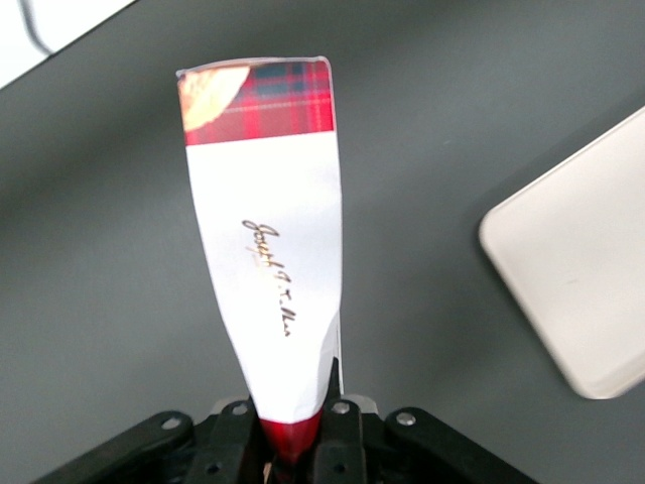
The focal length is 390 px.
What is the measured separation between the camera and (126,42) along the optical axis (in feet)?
1.444

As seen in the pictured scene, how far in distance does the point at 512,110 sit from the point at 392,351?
0.306m

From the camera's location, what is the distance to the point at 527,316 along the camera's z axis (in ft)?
1.437

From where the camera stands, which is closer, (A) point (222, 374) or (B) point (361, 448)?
(B) point (361, 448)

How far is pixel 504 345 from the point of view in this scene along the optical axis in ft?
1.436

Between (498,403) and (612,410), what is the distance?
128 mm

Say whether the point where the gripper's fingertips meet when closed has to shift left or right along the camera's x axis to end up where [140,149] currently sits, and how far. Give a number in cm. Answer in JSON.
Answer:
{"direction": "left", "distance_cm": 19.7}

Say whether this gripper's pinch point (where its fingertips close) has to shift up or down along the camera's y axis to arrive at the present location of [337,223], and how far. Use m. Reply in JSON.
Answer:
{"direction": "up", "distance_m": 0.059}

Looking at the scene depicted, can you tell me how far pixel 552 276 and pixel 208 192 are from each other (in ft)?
1.466

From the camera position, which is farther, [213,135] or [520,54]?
[520,54]

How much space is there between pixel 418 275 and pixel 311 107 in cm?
36.4

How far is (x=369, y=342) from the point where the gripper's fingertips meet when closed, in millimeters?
285

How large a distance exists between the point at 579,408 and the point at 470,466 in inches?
17.71

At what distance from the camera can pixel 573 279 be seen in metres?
0.438

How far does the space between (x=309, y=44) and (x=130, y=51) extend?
0.668 ft

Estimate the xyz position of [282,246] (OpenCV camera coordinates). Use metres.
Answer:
(-0.011, 0.000, 0.101)

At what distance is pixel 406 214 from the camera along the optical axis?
43.9cm

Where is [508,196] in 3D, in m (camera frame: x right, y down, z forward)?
(0.208, -0.058, 0.442)

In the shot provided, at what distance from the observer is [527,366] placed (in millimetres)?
437

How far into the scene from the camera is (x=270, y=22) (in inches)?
17.43

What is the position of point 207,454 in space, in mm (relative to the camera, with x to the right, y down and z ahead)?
(-27, 48, 90)

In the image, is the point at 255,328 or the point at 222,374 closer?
the point at 255,328

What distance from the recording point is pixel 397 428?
0.343 feet

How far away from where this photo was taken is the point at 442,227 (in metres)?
0.440

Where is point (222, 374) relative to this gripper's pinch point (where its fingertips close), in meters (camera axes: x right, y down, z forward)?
(-0.103, 0.090, 0.274)
